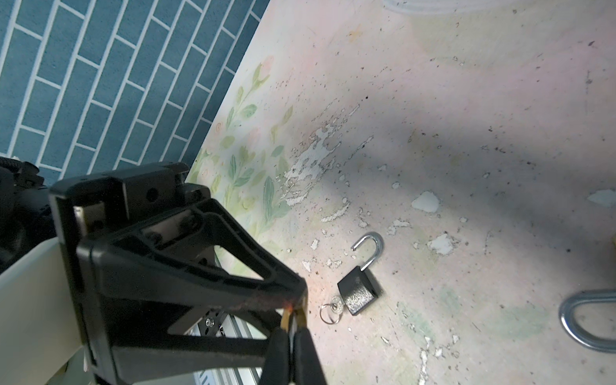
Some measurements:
**Question:** the depth at the surface at x=421, y=351? (Unit: m) Roughly is fine. Number only.
**Answer:** 0.21

**Question:** From the camera, how far is the surface at x=347, y=52? (Unit: m) Roughly is fine. Number only.
**Answer:** 0.35

**Question:** How far back from the lens is the surface at x=99, y=62? (Unit: m) Roughly is fine. Number only.
**Answer:** 0.47

**Question:** The surface at x=274, y=366 or the surface at x=514, y=183, farther from camera?
**Answer:** surface at x=514, y=183

